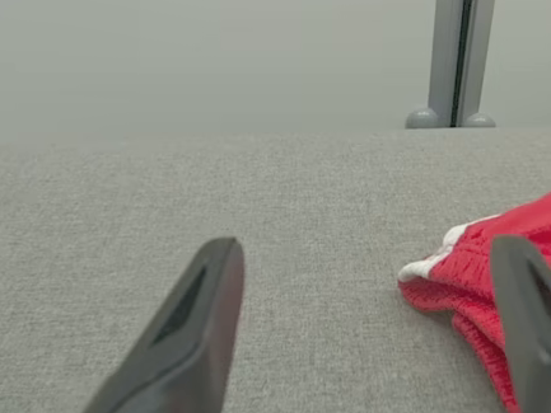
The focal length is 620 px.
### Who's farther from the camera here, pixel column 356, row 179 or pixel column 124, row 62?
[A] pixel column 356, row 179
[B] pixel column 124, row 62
B

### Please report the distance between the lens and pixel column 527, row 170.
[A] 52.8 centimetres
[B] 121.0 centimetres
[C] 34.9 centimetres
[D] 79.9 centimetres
C

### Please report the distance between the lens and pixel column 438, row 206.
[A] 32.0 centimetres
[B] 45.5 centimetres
A

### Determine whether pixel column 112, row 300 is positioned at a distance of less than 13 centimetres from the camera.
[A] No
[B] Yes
A

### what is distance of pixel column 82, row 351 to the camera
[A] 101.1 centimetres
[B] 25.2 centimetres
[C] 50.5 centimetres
B

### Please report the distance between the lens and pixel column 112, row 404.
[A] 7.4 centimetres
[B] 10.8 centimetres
A

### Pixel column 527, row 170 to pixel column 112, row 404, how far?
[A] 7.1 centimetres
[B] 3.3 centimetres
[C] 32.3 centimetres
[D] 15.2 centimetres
C

